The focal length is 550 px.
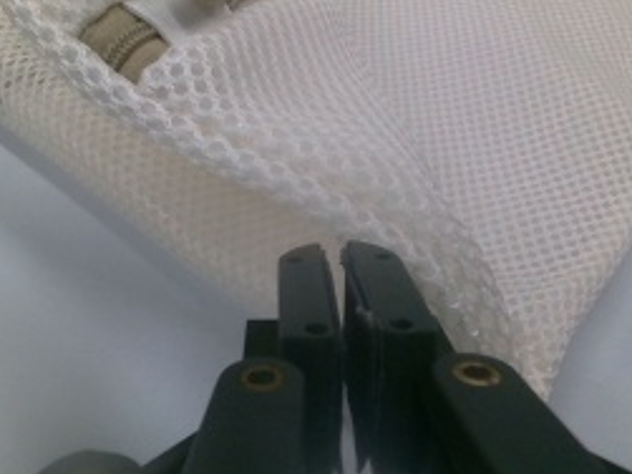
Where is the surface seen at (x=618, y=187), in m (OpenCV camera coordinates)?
(0.102, -0.016, 0.191)

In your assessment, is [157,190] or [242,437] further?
[157,190]

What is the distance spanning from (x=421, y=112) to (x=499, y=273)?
0.07 metres

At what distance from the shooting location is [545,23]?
0.25m

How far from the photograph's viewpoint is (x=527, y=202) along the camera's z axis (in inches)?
7.35

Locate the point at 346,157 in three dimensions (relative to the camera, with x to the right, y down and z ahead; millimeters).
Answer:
(7, -18, 125)

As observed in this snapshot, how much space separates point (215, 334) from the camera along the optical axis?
5.94 inches

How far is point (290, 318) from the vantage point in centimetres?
8.1

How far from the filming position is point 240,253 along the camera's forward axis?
14.4 cm

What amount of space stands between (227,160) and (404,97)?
0.380 ft

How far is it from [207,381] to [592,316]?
0.12 meters

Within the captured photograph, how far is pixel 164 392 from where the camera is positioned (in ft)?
0.46

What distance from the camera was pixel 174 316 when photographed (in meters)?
0.15

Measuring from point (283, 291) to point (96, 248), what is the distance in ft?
0.32

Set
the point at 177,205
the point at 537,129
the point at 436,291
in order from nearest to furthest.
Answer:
the point at 436,291 < the point at 177,205 < the point at 537,129

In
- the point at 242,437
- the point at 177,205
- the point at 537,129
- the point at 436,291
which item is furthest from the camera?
the point at 537,129

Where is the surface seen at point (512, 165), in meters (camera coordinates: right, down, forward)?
(0.069, -0.025, 0.197)

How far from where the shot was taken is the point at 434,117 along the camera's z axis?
0.688 ft

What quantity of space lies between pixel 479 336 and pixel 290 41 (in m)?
0.10

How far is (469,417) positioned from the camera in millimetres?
63

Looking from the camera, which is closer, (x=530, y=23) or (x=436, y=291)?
(x=436, y=291)

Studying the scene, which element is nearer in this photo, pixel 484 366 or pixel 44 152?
pixel 484 366
